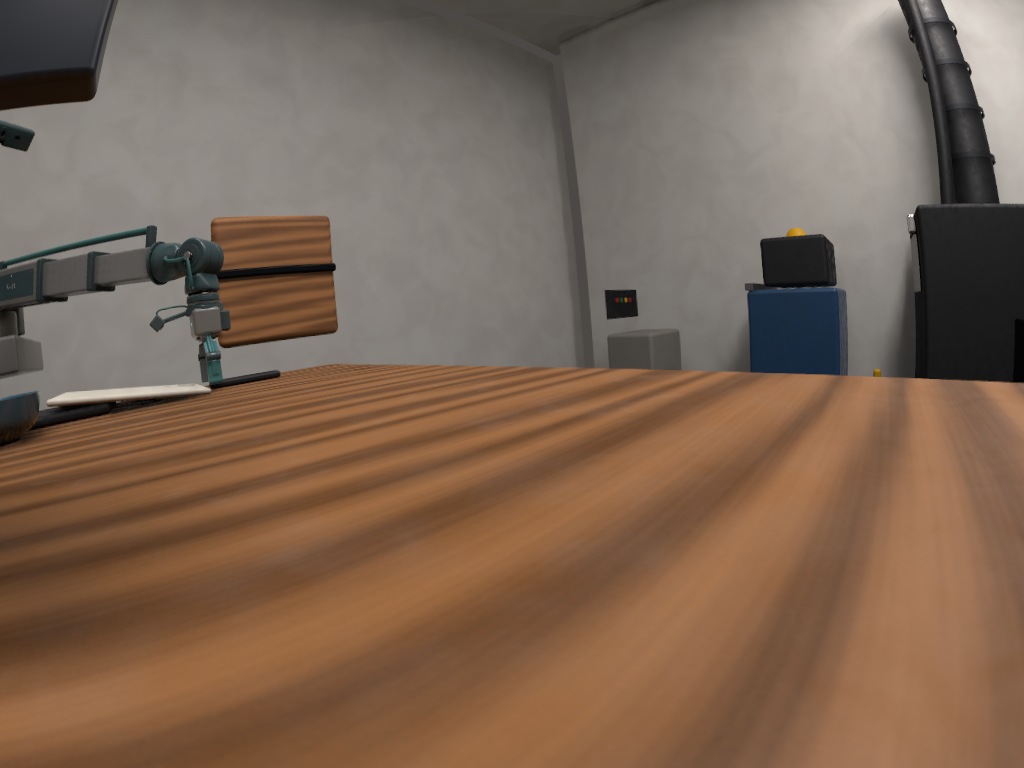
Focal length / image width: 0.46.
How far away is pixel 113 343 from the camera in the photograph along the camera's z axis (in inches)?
85.37

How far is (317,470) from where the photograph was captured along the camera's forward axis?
0.725ft

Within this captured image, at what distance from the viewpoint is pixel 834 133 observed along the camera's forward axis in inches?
111.16

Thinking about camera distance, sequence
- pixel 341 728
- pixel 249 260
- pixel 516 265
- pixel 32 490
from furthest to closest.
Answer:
1. pixel 516 265
2. pixel 249 260
3. pixel 32 490
4. pixel 341 728

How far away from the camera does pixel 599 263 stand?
473.8 cm

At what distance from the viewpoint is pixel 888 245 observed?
2.739m

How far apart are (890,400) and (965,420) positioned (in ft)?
0.212

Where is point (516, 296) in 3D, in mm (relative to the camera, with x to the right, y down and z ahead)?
(45, -869, 4632)

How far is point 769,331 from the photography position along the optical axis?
111.37 inches

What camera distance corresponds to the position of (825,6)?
246.9 cm

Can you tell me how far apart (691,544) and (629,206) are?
15.547 ft

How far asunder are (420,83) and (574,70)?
6.131 ft

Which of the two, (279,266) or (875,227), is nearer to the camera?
(279,266)

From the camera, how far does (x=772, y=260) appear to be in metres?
2.797

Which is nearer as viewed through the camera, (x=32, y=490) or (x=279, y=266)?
(x=32, y=490)

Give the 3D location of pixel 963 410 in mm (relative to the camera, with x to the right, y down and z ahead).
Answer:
(265, 16, 186)

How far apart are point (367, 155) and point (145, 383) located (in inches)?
94.14

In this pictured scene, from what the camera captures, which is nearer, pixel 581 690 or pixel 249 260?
pixel 581 690

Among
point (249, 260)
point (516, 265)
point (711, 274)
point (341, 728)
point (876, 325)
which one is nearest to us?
point (341, 728)

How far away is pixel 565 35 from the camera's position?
168.27 inches

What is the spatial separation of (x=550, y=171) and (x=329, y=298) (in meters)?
4.068

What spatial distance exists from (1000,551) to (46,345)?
341.7cm

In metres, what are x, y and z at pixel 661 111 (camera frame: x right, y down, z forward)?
(1.441, -2.626, 3.872)
